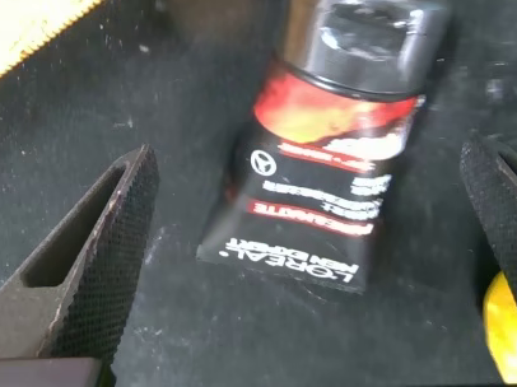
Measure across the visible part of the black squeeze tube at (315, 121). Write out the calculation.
Real size ~ 4.9 cm
Edge pixels: (256, 103), (402, 149)
Size in the image = sqrt((402 - 256)**2 + (149 - 103)**2) = 153 px
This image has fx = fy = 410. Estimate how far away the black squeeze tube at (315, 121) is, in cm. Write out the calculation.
Depth = focal length * real size / size in the image = 410 * 4.9 / 153 = 13.1 cm
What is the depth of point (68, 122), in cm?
16.9
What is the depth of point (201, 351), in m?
0.201
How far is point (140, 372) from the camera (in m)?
0.207
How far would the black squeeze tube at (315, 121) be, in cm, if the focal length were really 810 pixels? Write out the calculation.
Depth = focal length * real size / size in the image = 810 * 4.9 / 153 = 25.9 cm
